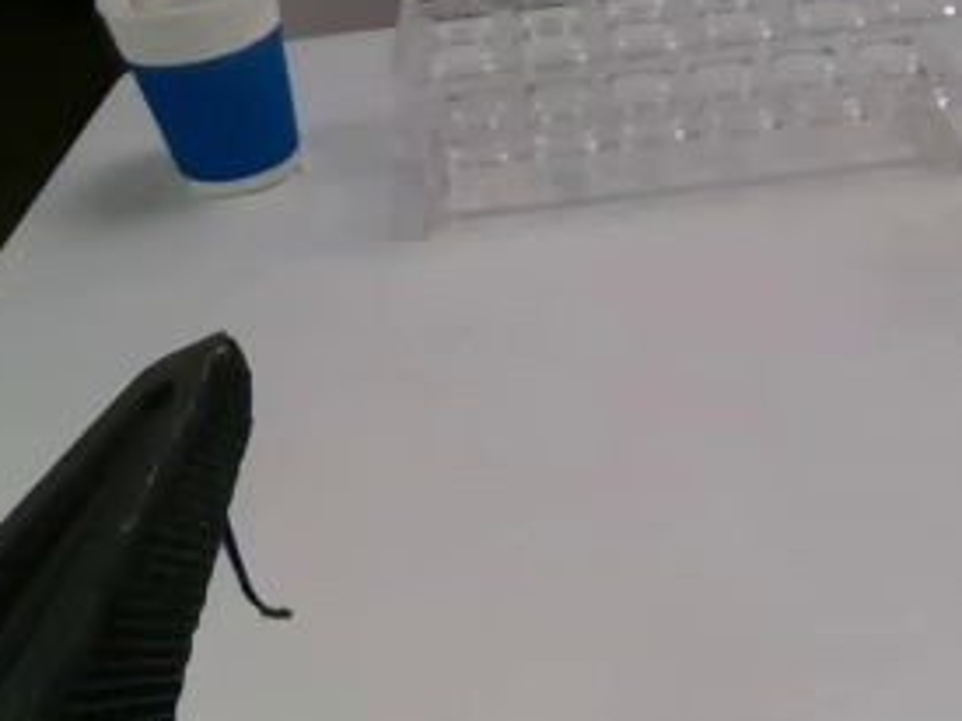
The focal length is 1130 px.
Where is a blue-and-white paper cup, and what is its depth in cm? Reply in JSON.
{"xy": [197, 50], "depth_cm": 48.0}
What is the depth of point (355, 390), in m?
0.41
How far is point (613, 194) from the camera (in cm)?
48.5
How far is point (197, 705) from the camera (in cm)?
30.8
